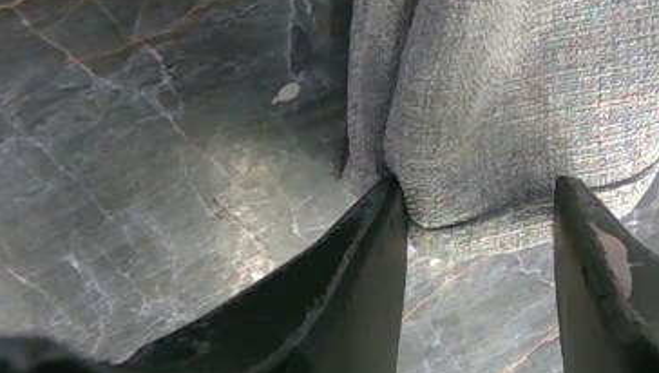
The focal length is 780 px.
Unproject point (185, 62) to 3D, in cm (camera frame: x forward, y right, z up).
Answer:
(12.6, -2.2, 1.9)

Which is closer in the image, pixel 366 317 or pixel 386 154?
pixel 366 317

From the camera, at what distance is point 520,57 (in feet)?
0.446

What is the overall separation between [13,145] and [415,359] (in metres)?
0.123

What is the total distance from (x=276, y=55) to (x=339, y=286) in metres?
0.050

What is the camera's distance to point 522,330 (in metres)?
0.229

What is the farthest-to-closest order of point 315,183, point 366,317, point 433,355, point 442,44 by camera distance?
1. point 433,355
2. point 315,183
3. point 442,44
4. point 366,317

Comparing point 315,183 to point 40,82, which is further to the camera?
point 315,183

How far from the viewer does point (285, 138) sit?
0.473 feet

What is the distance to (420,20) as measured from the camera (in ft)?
0.416

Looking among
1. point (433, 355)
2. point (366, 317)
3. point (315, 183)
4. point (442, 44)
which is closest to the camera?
point (366, 317)

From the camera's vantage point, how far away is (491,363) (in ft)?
0.762

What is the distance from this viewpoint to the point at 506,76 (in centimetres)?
13.6

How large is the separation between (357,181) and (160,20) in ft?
0.168

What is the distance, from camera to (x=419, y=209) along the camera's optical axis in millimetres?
145

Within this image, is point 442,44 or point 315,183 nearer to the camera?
point 442,44

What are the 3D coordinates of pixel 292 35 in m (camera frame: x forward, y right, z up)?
(0.130, -0.006, 0.025)

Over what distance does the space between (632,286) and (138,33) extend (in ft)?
0.256

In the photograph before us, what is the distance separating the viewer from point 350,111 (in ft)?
0.464

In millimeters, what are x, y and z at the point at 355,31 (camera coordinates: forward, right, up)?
(131, 4, 26)

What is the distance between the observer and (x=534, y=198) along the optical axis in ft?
0.508

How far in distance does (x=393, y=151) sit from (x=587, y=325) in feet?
0.179

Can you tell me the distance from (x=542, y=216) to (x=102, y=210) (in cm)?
8.2
